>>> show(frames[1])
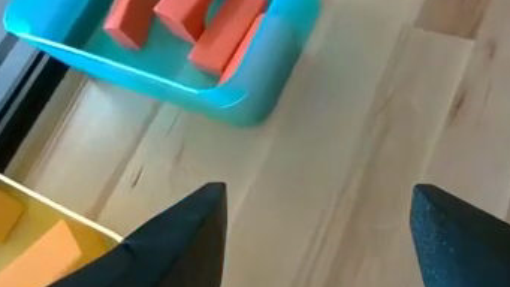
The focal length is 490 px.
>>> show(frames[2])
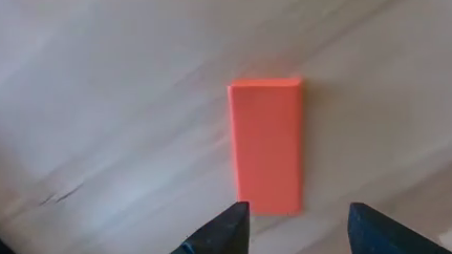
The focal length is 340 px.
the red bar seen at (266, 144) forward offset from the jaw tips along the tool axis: 45 mm.
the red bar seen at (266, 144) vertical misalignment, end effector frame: Up 11 mm.
